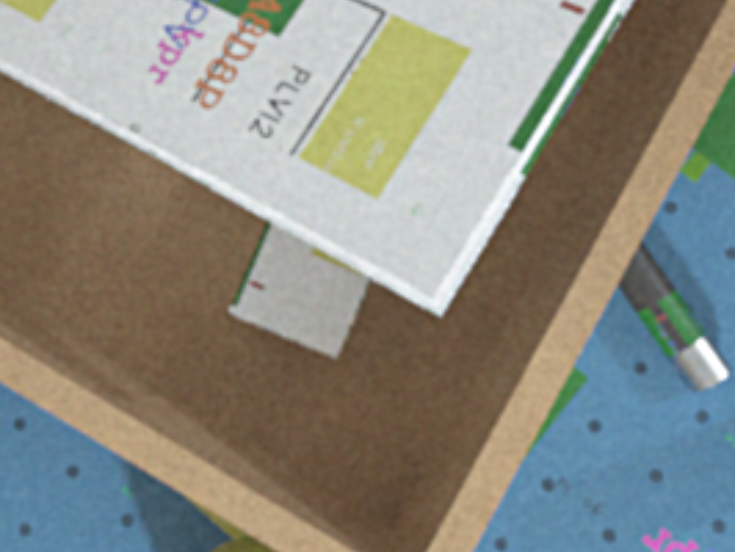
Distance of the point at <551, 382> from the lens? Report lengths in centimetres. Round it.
Close to 33cm.
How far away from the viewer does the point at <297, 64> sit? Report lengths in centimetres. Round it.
That's 32cm.
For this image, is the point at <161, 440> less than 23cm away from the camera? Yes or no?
No.
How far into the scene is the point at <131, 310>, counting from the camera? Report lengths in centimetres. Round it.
Roughly 44cm from the viewpoint.
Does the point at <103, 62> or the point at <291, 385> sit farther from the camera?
Looks like the point at <291, 385>.
